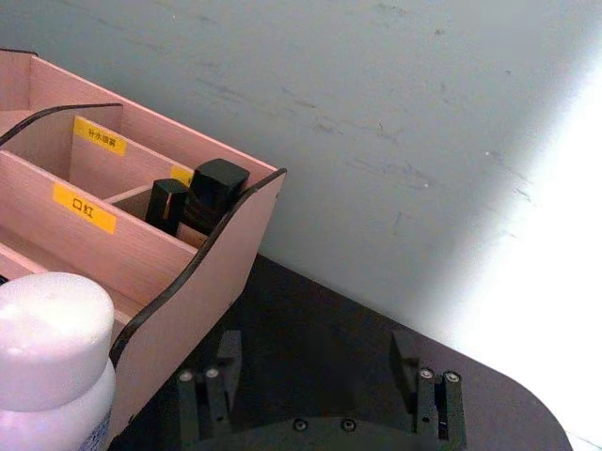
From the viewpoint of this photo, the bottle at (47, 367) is 9.9 centimetres away.
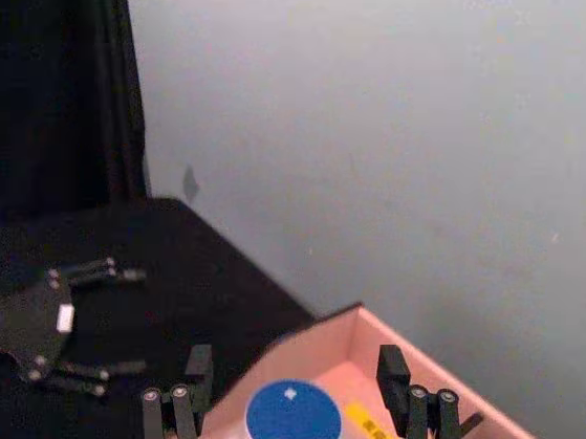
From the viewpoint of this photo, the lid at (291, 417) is 22.3 centimetres away.
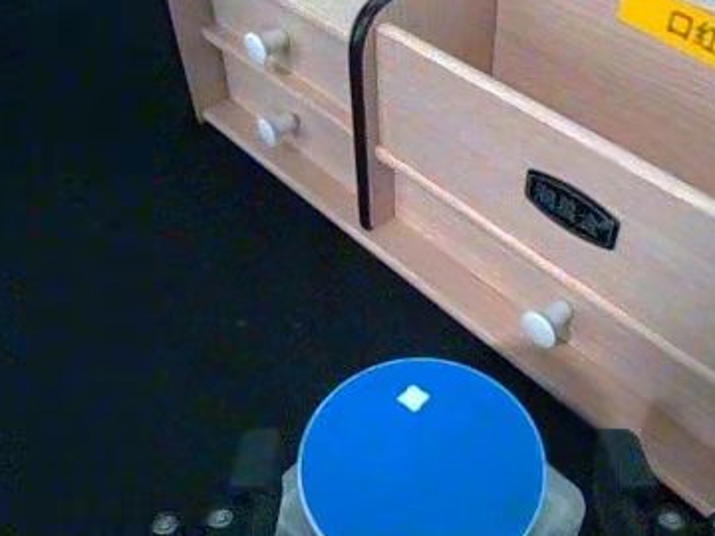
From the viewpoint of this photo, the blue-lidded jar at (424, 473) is 16.9 centimetres away.
